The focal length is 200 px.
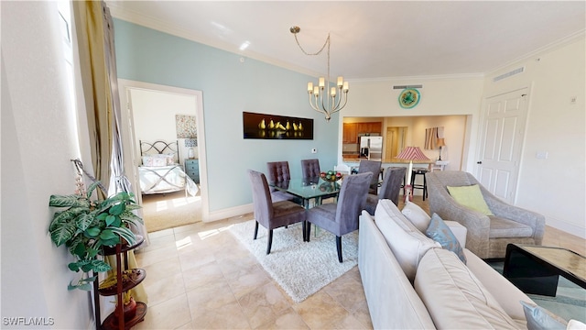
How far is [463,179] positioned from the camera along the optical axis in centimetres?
250

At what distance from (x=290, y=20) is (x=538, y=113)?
13.5ft

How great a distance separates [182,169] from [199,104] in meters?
2.73

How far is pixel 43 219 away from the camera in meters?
0.89

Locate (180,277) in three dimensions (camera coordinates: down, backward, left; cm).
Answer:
(107, -189, 107)

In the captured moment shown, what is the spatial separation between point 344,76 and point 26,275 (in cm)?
500

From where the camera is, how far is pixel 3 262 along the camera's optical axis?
29.1 inches

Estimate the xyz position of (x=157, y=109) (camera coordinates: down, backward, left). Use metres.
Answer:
(-1.52, -5.43, 3.73)

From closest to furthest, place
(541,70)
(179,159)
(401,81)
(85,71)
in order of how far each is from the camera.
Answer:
(85,71) → (541,70) → (401,81) → (179,159)

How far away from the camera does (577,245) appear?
8.25 ft

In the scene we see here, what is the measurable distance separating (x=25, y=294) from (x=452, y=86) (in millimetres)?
6233

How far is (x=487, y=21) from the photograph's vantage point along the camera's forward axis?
2432 millimetres

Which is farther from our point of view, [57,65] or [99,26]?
[99,26]

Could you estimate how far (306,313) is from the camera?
1498mm

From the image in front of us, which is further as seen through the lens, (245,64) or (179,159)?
(179,159)

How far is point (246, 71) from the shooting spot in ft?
10.9

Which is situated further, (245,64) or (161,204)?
(161,204)

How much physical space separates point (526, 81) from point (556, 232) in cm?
244

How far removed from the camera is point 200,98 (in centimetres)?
291

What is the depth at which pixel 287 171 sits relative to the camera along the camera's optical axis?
11.5ft

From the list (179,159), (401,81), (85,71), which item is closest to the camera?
(85,71)

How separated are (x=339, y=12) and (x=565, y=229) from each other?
4395 millimetres

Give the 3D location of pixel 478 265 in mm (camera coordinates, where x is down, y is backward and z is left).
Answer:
(686, -1354, -1269)
